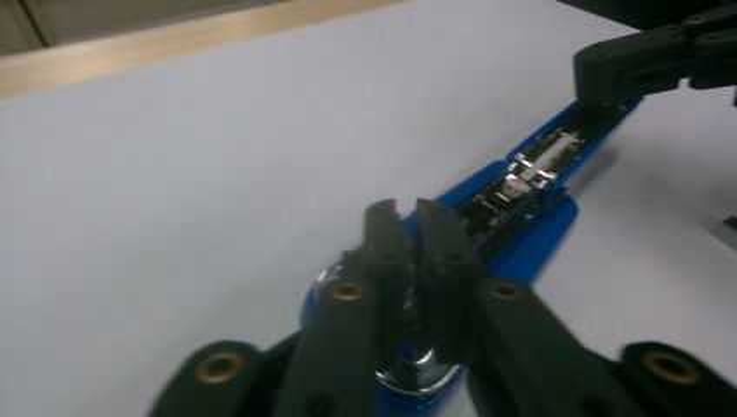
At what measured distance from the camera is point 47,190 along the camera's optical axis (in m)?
0.161

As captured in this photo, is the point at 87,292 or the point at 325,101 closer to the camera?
the point at 87,292

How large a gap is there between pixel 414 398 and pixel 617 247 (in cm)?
12.9

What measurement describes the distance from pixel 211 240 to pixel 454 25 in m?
0.302

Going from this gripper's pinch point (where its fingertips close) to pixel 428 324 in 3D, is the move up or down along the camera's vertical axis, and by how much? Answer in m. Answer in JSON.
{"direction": "down", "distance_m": 0.019}

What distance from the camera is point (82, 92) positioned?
21.1 cm

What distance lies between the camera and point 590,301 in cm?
15.2

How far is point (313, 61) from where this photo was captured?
0.266 metres

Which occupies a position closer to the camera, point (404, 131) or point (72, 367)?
point (72, 367)

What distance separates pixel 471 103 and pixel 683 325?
165 mm

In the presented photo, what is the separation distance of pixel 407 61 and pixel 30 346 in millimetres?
263

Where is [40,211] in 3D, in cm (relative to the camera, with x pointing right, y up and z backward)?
(-13.4, -0.1, -15.3)

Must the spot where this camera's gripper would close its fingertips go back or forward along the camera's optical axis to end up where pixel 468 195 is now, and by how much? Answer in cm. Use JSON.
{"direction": "forward", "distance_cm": 3.6}

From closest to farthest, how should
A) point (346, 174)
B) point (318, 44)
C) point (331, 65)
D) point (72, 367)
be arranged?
point (72, 367)
point (346, 174)
point (331, 65)
point (318, 44)

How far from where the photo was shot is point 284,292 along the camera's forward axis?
0.140m

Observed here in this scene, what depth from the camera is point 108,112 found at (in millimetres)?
201

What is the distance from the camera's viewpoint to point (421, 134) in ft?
0.721

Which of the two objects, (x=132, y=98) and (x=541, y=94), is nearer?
(x=132, y=98)

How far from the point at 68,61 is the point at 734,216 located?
1.391ft

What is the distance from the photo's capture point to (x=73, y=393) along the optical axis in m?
0.110

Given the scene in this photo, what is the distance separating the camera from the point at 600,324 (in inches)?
5.74

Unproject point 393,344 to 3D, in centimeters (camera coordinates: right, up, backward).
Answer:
(0.6, -2.9, -8.1)

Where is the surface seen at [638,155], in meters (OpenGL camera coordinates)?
(0.168, 0.032, -0.230)

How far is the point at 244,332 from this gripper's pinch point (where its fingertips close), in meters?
0.066

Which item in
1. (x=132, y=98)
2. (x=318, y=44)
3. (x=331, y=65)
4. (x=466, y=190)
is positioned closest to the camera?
(x=466, y=190)

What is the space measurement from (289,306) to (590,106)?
0.578ft

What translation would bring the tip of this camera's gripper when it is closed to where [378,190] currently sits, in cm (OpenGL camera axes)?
(-0.5, 1.5, -7.1)
